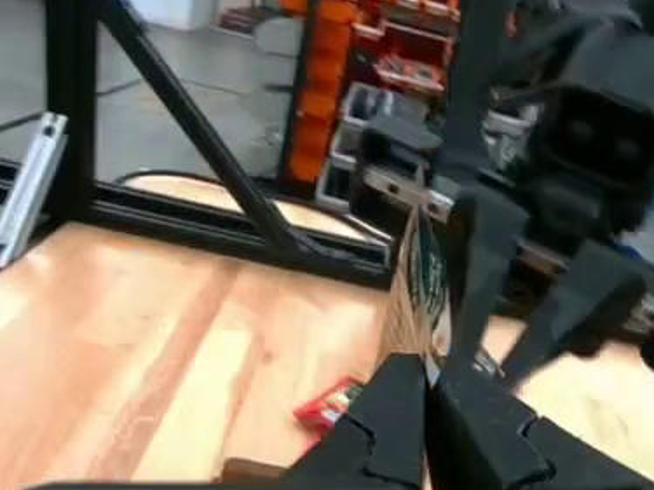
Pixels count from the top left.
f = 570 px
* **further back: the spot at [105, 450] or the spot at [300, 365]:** the spot at [300, 365]
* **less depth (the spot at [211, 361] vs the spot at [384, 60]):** the spot at [211, 361]
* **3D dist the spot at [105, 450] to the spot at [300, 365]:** 16.0 centimetres
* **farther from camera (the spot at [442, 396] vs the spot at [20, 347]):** the spot at [20, 347]
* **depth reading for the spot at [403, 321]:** 11.1 centimetres
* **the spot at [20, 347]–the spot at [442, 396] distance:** 40.8 centimetres
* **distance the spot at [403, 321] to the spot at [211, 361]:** 35.0 centimetres
